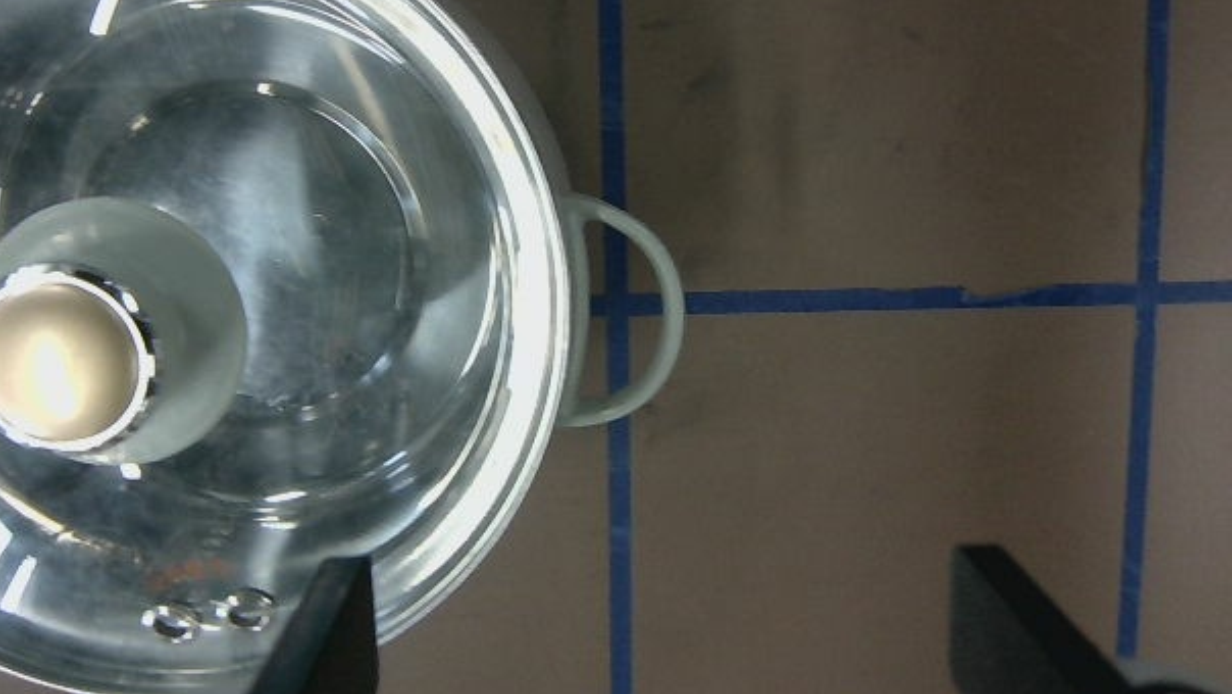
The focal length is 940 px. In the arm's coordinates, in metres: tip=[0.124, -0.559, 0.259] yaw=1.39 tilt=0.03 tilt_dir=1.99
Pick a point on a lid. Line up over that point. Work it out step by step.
Lid: pixel (192, 411)
Spot straight below the gripper: (597, 314)
Error right in the picture ≈ -0.114 m
Error up in the picture ≈ 0.004 m
Picture right, in the arm's axes = (cos(yaw), sin(yaw)) = (cos(1.39), sin(1.39)) = (0.180, 0.984)
Picture up, in the arm's axes = (-sin(yaw), cos(yaw)) = (-0.984, 0.180)
Move = error right × picture right + error up × picture up = -0.114 × (0.180, 0.984) + 0.004 × (-0.984, 0.180) = (-0.024, -0.111) m
Target = tip + move = (0.124, -0.559) + (-0.024, -0.111) = (0.100, -0.670) m
Length of the move = √((-0.024)² + (-0.111)²) = 0.114 m
Already lined up (within 0.02 m)? 0.114 ≥ 0.02, so no
